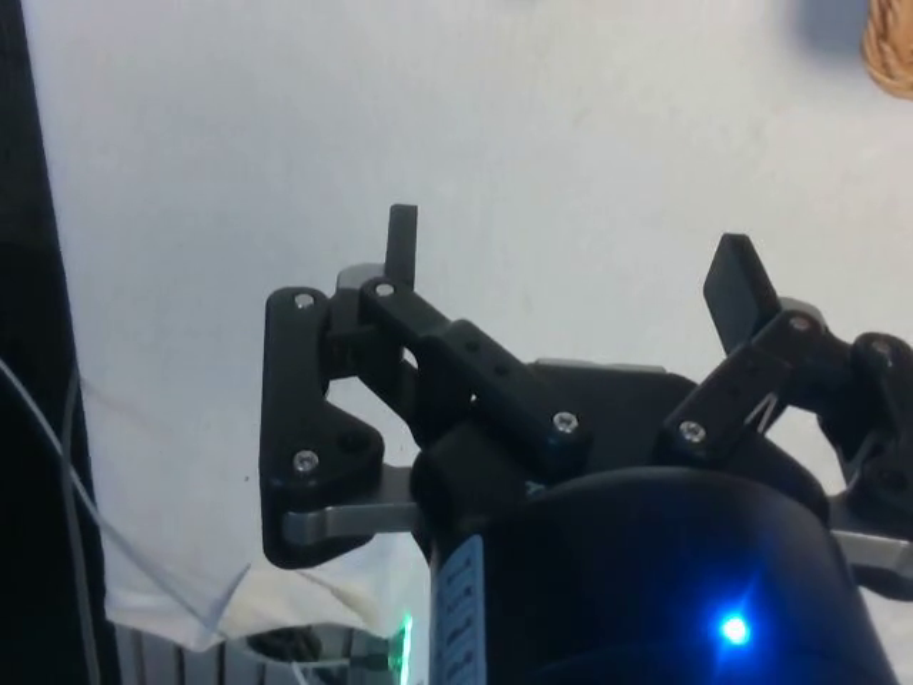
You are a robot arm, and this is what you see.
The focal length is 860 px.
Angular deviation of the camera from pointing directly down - 38 deg
